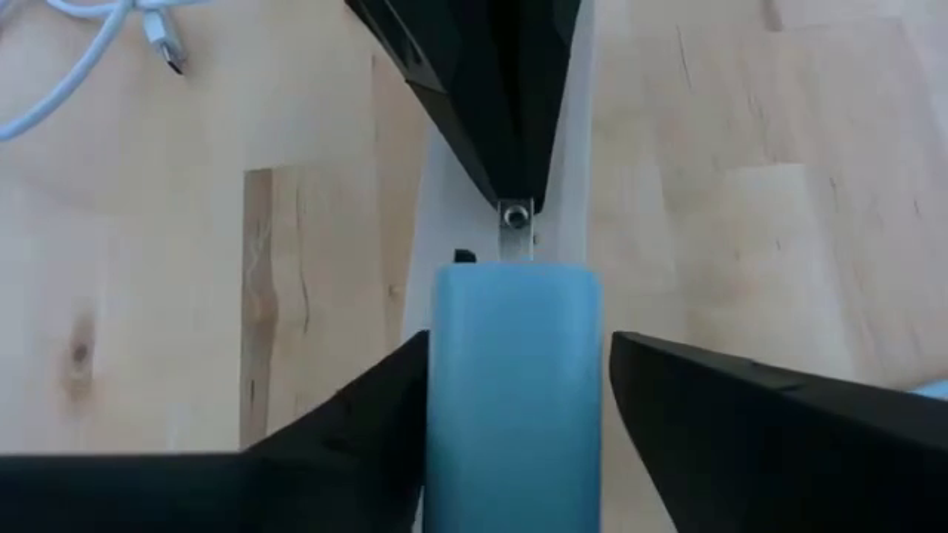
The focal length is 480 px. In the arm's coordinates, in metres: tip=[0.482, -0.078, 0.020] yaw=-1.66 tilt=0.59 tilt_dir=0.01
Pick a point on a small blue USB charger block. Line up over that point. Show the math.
Small blue USB charger block: at (514, 364)
Spot straight below the gripper: (524, 350)
Error right in the image ≈ -0.003 m
Error up in the image ≈ -0.004 m
Image right, in the arm's axes = (cos(yaw), sin(yaw)) = (cos(-1.66), sin(-1.66)) = (-0.089, -0.996)
Image up, in the arm's axes = (-sin(yaw), cos(yaw)) = (0.996, -0.089)
Move = error right × image right + error up × image up = -0.003 × (-0.089, -0.996) + (-0.004) × (0.996, -0.089) = (-0.004, 0.003) m
Goal = tip + move = (0.482, -0.078) + (-0.004, 0.003) = (0.478, -0.075) m
Length of the move = √((-0.004)² + 0.003²) = 0.005 m
Already lined up (within 0.02 m)? 0.005 < 0.02, so yes
